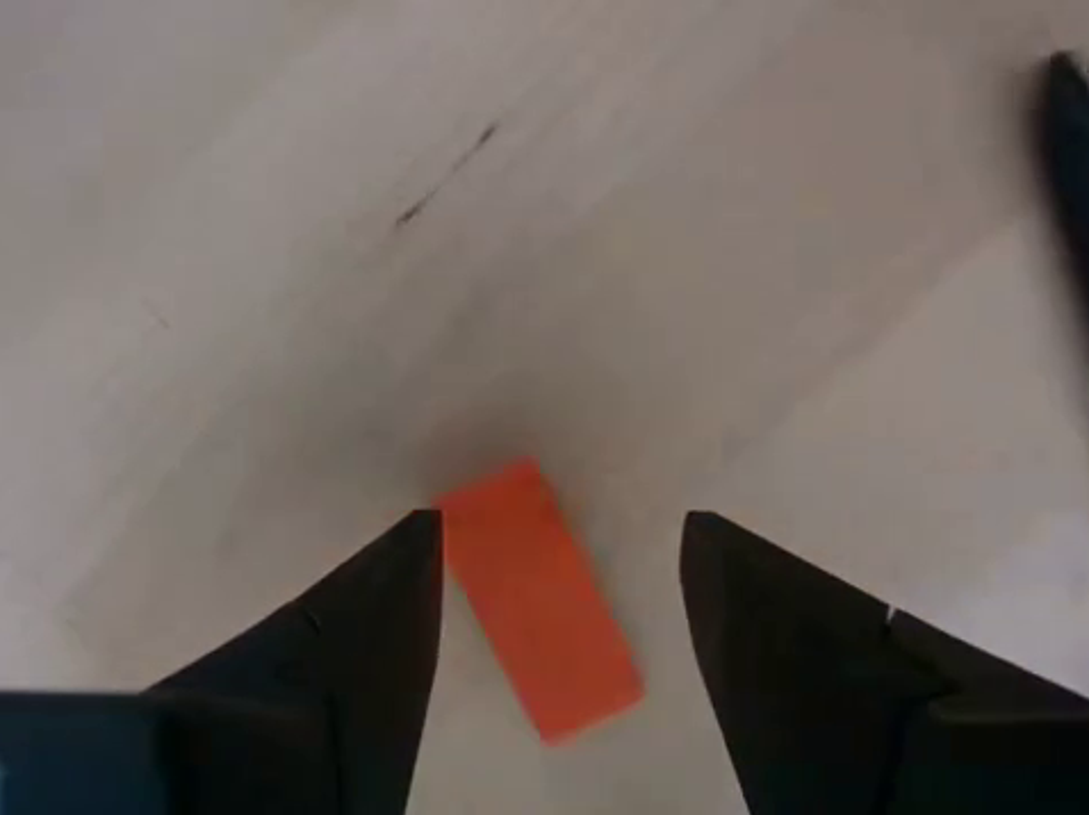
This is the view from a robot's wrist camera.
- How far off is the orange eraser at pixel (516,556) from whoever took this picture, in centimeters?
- Approximately 11.7 centimeters
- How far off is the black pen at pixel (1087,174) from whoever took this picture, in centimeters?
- Approximately 11.4 centimeters
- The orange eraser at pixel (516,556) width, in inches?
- Approximately 0.8 inches
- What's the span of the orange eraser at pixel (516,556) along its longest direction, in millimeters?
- Approximately 45 millimeters
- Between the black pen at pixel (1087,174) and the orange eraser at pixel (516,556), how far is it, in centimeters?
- Approximately 10.8 centimeters
